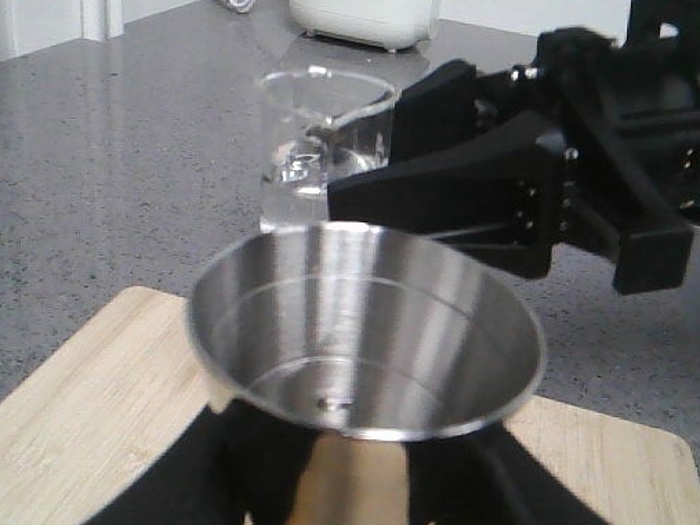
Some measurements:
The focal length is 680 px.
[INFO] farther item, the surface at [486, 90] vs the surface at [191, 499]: The surface at [486, 90].
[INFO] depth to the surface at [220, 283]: 0.10 m.
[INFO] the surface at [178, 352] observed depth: 0.31 m.
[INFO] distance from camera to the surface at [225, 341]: 0.10 m.
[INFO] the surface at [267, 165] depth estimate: 0.23 m.
